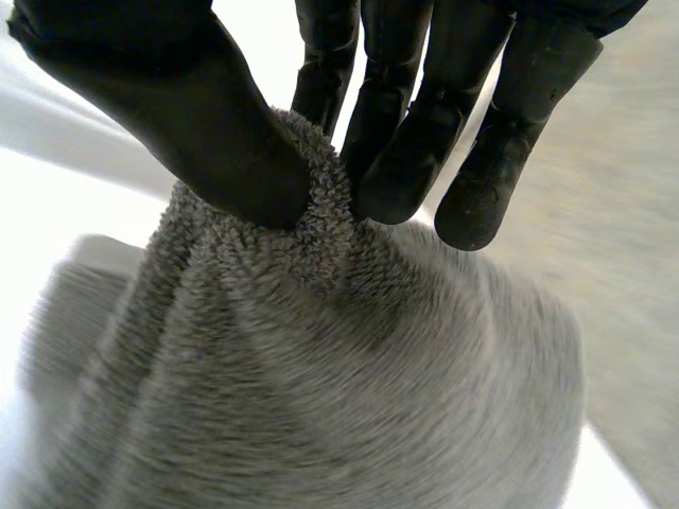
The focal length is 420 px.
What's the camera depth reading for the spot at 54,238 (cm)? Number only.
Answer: 38.4
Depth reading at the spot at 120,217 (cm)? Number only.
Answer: 43.7
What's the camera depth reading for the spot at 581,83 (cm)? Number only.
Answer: 70.3
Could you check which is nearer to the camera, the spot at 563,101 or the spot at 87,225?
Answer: spot at 87,225
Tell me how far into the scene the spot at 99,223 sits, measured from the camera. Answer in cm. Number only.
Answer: 42.0
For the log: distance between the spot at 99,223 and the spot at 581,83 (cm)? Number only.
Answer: 76.0
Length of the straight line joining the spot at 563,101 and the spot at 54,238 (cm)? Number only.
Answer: 77.8
